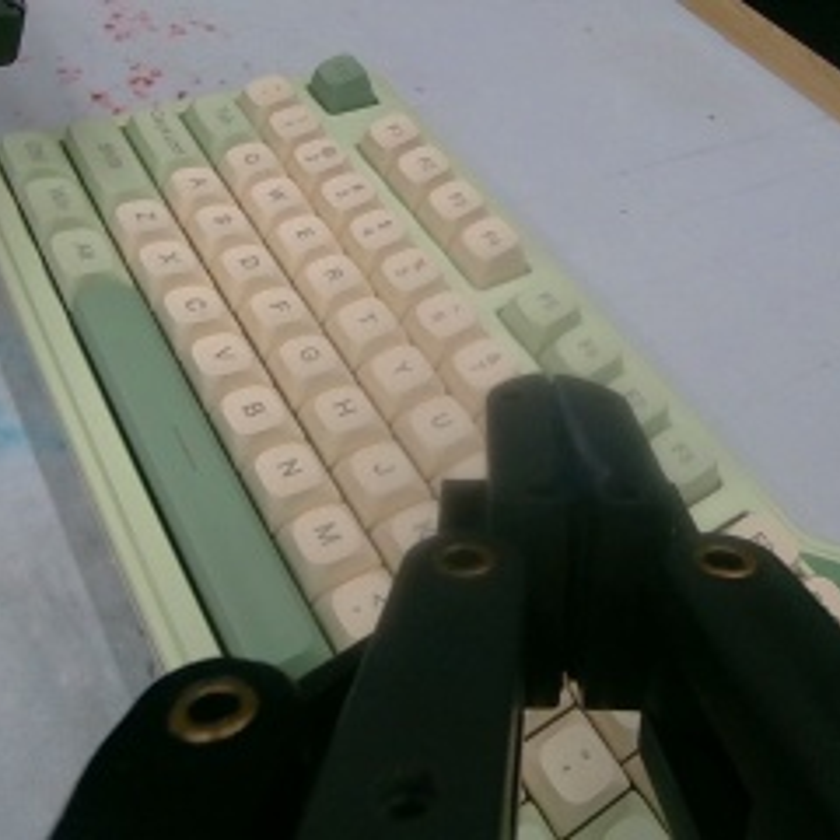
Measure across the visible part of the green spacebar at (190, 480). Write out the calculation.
True span ≈ 1.7 cm
Edge pixels: (154, 500), (225, 462)
Apparent span = sqrt((225 - 154)^2 + (500 - 462)^2) = 81 px
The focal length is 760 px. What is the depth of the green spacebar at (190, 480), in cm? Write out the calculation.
Distance from the camera = focal length * true span / apparent span = 760 * 1.7 / 81 = 16.0 cm
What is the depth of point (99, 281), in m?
0.200
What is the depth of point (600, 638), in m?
0.081
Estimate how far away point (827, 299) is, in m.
0.302
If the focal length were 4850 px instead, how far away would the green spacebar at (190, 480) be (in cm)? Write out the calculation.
Distance from the camera = focal length * true span / apparent span = 4850 * 1.7 / 81 = 101.8 cm
